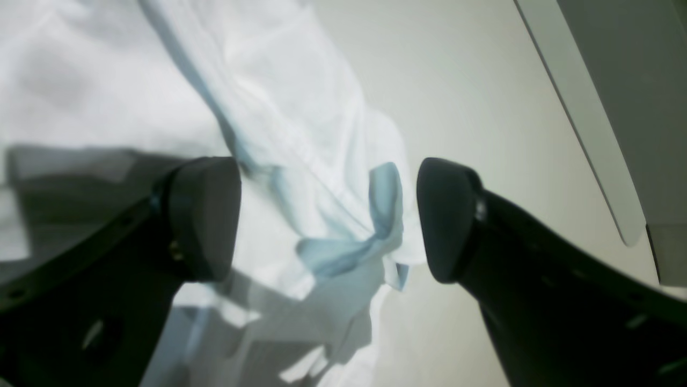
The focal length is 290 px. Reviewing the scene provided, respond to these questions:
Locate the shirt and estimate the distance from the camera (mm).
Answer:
[278,107], 135 mm

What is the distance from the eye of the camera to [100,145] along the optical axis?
4.24 inches

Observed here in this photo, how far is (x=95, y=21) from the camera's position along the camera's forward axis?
0.107 m

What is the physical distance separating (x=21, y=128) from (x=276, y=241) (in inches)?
3.85

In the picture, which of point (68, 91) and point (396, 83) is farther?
point (396, 83)

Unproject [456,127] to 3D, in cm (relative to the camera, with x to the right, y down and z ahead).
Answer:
(7.3, -4.3, 19.1)

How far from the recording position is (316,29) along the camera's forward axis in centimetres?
14.3

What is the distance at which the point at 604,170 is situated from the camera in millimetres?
268

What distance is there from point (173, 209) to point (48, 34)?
92 millimetres

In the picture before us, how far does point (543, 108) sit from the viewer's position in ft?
0.765

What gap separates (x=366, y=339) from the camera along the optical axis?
6.32 inches

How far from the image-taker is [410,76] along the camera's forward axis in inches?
6.90

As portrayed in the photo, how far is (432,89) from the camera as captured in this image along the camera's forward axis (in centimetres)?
18.3

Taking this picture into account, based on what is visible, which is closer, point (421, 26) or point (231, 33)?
point (231, 33)

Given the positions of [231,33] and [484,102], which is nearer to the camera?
[231,33]

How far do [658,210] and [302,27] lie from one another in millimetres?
366

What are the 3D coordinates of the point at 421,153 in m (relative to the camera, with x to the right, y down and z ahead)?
(0.047, -0.024, 0.178)

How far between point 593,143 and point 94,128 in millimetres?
351
